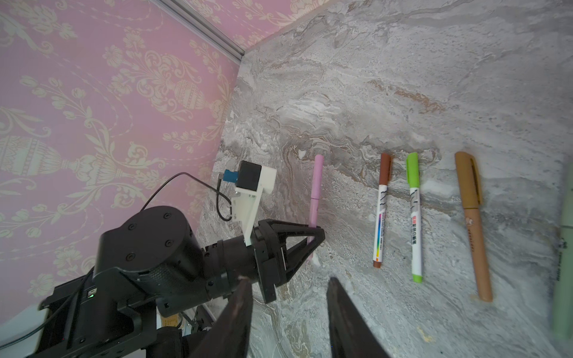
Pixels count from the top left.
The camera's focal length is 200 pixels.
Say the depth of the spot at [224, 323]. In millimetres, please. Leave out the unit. 68
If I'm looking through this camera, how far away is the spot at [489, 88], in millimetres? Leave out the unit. 223
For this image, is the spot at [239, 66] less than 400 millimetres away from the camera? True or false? False.
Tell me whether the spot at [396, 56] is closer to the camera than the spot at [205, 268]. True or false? False.
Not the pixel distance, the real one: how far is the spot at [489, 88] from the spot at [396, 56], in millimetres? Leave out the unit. 129
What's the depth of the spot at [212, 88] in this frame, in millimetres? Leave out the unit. 709
